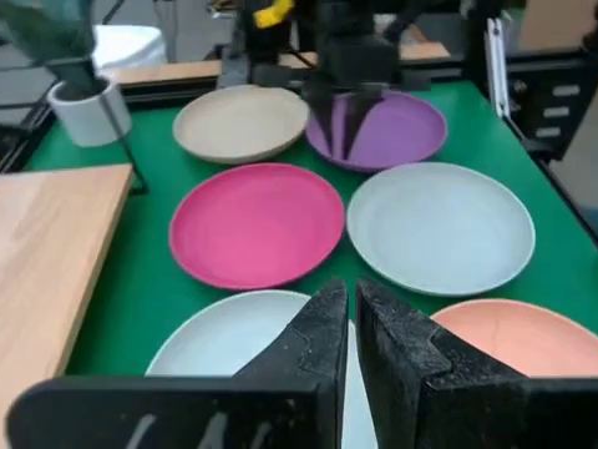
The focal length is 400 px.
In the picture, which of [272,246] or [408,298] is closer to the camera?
[408,298]

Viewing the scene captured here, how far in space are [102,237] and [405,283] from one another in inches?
12.34

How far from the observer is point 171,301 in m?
0.420

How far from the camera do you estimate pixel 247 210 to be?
1.629ft

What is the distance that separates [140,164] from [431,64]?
0.528 metres

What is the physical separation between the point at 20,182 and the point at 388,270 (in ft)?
1.466

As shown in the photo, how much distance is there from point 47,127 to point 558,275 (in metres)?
0.756

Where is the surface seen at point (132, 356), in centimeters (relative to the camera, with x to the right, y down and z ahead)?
(-15.5, 12.3, 38.0)

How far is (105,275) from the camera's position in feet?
1.478

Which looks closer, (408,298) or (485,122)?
(408,298)

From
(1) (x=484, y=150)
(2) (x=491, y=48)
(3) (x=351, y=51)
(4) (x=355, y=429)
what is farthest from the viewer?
(2) (x=491, y=48)

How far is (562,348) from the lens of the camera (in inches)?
13.04

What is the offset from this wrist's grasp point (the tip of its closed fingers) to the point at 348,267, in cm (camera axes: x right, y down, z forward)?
(3.9, 2.6, 32.2)

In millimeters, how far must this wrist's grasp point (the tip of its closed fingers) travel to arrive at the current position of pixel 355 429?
249

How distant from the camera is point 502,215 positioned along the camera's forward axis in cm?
44.6

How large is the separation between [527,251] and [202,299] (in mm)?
335

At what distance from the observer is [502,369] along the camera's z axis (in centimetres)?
5.9

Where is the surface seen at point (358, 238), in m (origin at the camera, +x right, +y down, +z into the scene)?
(0.065, 0.016, 0.436)

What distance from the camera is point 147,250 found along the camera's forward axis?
18.59 inches

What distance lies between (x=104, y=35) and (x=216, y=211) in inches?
55.61

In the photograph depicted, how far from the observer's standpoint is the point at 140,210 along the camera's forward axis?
519 mm

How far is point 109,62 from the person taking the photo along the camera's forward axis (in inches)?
54.09

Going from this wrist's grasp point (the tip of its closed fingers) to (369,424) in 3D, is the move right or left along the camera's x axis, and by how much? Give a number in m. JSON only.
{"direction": "right", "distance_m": 0.042}

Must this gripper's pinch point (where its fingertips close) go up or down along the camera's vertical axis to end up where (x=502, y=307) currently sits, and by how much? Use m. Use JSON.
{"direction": "down", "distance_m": 0.054}

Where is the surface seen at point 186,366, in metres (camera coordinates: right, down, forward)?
(-0.100, 0.126, 0.360)

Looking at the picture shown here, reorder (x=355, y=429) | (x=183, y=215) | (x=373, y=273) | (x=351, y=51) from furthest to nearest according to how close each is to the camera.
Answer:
(x=183, y=215) > (x=373, y=273) > (x=351, y=51) > (x=355, y=429)
